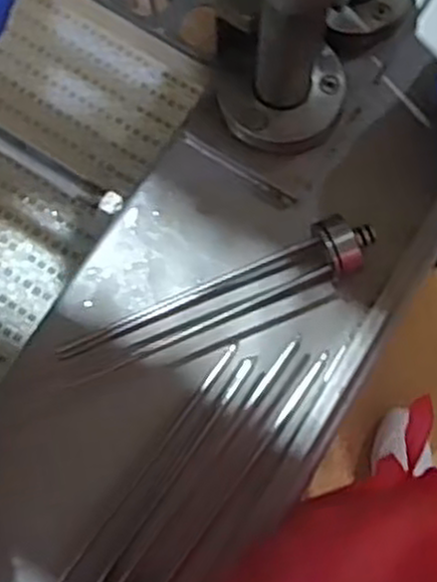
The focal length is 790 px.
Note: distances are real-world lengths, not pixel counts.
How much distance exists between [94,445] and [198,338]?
0.085 meters

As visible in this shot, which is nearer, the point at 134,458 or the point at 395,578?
the point at 395,578

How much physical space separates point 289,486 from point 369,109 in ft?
0.780

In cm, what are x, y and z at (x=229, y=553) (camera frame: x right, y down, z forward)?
(0.6, 14.2, 44.4)

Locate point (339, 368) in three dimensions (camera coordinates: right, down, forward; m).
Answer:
(0.072, 0.045, 0.468)

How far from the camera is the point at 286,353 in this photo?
0.469 meters

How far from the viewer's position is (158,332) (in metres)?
0.478

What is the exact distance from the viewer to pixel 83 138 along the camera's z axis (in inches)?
26.47

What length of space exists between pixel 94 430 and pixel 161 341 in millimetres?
64

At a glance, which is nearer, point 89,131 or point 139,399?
point 139,399

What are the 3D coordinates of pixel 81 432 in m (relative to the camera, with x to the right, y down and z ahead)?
(-0.079, 0.081, 0.470)

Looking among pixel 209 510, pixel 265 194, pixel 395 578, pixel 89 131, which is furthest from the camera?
pixel 89 131

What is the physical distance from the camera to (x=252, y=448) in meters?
0.457

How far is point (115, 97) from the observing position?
0.678 metres

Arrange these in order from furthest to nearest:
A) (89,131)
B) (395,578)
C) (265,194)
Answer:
1. (89,131)
2. (265,194)
3. (395,578)

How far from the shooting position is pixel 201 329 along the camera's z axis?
0.478 m

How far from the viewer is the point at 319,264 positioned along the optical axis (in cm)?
47.5

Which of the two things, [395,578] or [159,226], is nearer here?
[395,578]

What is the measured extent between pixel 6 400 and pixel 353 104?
0.915ft

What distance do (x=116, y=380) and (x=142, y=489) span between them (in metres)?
0.064

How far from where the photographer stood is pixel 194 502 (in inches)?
17.48

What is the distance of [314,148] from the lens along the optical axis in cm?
49.2

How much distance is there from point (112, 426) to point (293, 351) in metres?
0.113
